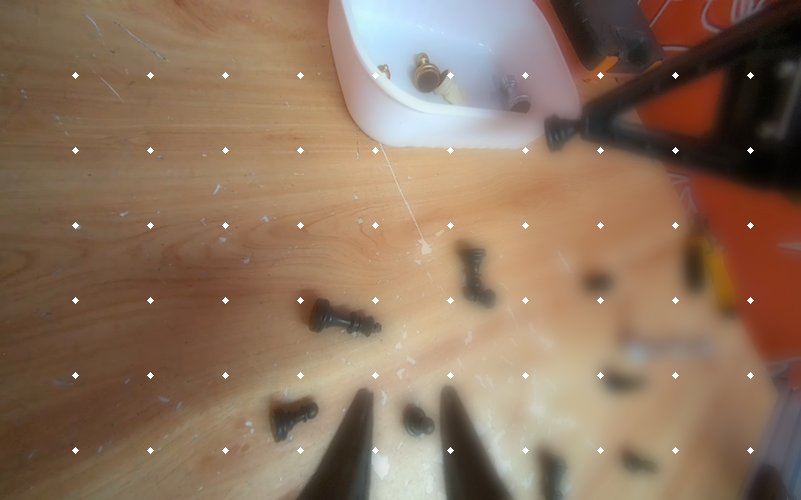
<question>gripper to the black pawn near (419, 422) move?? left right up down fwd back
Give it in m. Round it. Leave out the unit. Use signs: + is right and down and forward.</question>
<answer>[+0.01, +0.09, +0.05]</answer>
